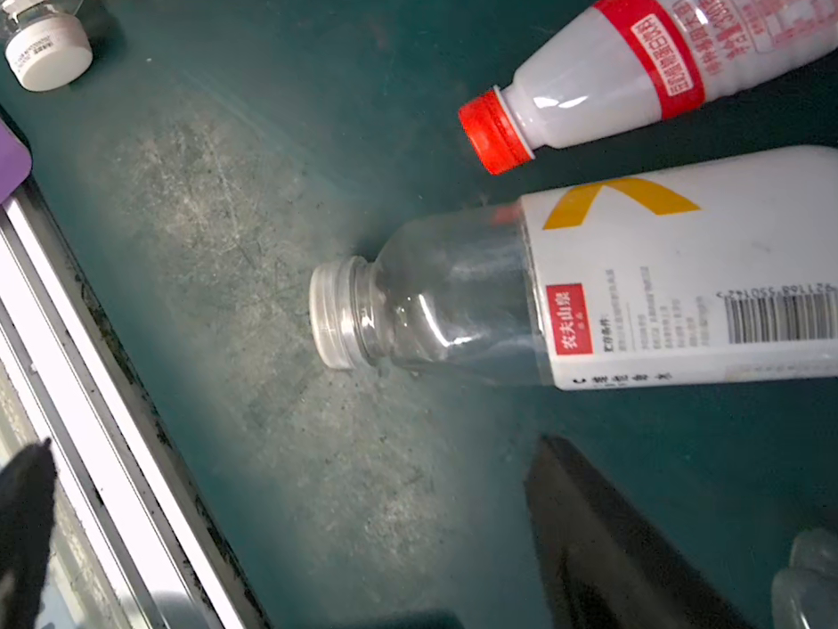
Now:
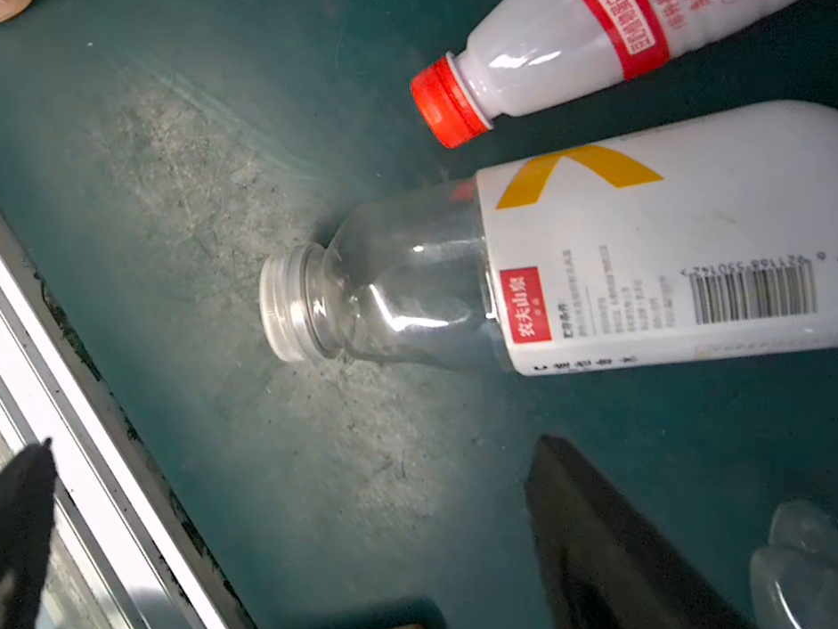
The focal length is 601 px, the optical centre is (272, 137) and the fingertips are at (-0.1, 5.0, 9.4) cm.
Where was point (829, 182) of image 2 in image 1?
out of view
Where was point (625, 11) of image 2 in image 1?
[667, 55]
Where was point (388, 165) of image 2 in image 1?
[430, 188]
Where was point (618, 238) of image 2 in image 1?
[658, 261]
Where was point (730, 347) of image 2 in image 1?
[759, 368]
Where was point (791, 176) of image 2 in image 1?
[820, 212]
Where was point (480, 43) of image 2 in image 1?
[527, 78]
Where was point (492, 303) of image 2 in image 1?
[538, 316]
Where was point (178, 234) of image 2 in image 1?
[223, 244]
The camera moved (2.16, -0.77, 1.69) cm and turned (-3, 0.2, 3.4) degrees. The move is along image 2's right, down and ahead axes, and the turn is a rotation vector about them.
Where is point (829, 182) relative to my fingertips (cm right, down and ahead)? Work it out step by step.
Same point in image 1: out of view, so can't triangulate
Depth ≈ 15.0 cm
Right of the camera = (x - centre x) × depth / focal length = (829 - 272) × 15.0 / 601 = 13.9 cm
Down from the camera = (y - centre y) × depth / focal length = (182 - 137) × 15.0 / 601 = 1.1 cm
Offset = (right, down, depth) - fingertips = (13.9, 1.1, 15.0) - (-0.1, 5.0, 9.4) = (14.0, -3.9, 5.6) cm
Would the fingertips close on that exact spot? no
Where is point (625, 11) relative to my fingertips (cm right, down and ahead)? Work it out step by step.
Same point in image 1: (667, 55)
Lens distortion: small
Without the rotation = (667, 55) rotated by (3, -0.2, -3.4) degrees = (661, -1)
Disparity in x = 661 - 625 = 36 px
Pixels from centre = 661 - 272 = 389 px
Depth = (focal length × move right - pixels from centre × move ahead) / disparity = (601 × 2.16 - 389 × 1.69) / 36 = (1298.16 - 657.41) / 36 = 640.75 / 36 = 17.8 cm
Right of the camera ≈ 10.4 cm
Down from the camera ≈ -3.5 cm
Offset = (right, down, depth) - fingertips = (10.4, -3.5, 17.8) - (-0.1, 5.0, 9.4) = (10.5, -8.5, 8.4) cm
Would the fingertips close on that exact spot? no
